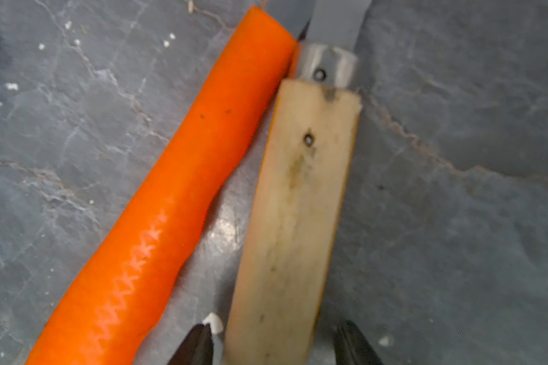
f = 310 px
(1) How far off is the orange-handled sickle located at [111, 307] from whoever took this picture in centimeters? Number only.
Solution: 8.7
(2) You're trying to reach the orange-handled sickle located at [111, 307]. Move left or right?
Solution: left
(3) How far above or below the gripper's pointing line does the orange-handled sickle located at [111, 307] sit in the in-hand camera in centimeters?
Solution: up: 1.5
